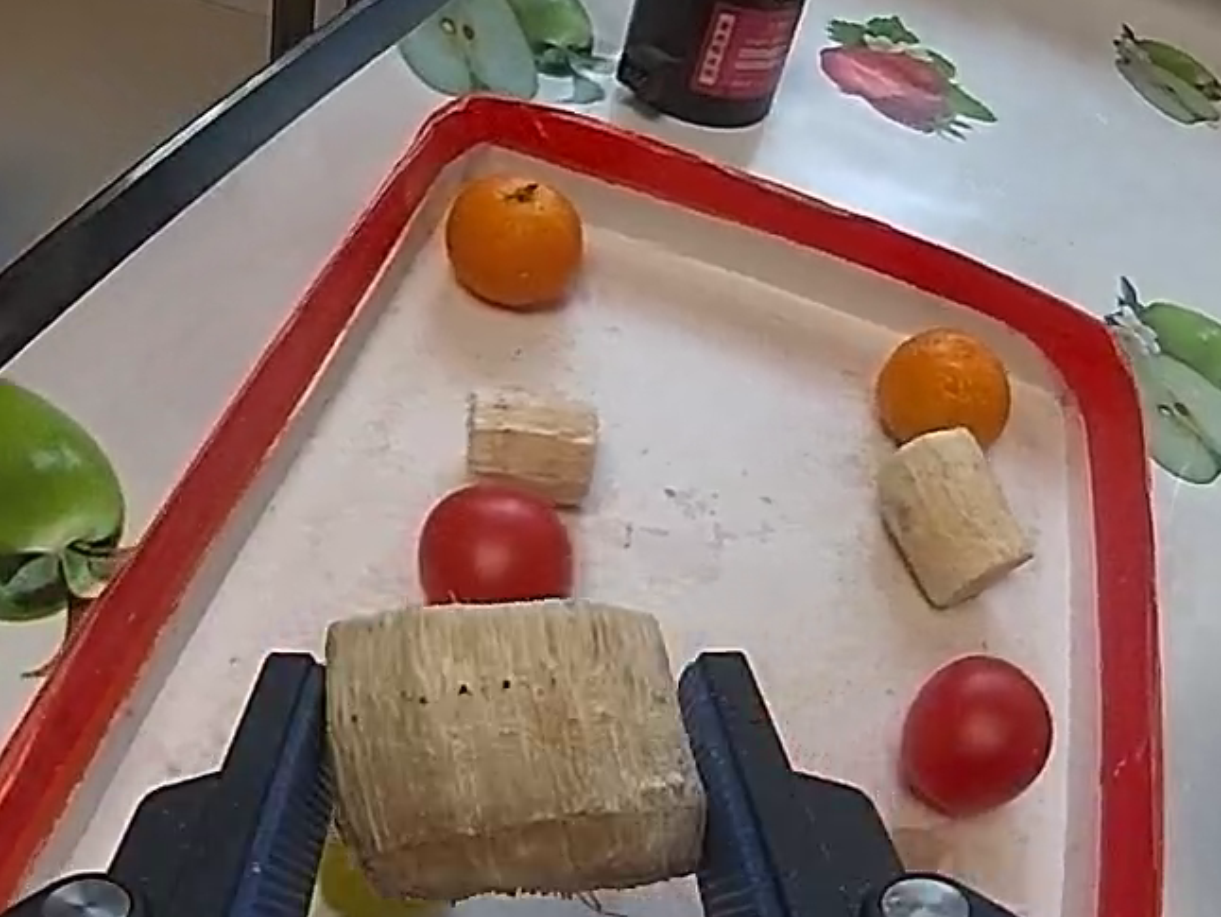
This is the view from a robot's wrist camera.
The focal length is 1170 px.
With pixel rows counted downward from the top edge, which has the smaller row number, the orange @ (513,233) or the red tomato @ (974,736)?
Answer:
The orange.
As the camera sees it, on which side, left or right, is the red tomato @ (974,736) free to be touched without a sideways swipe also catching the orange @ (513,233)?
Answer:
Right.
In the camera image, the red tomato @ (974,736) is present on which side of the orange @ (513,233): right or left?
Answer:
Right.
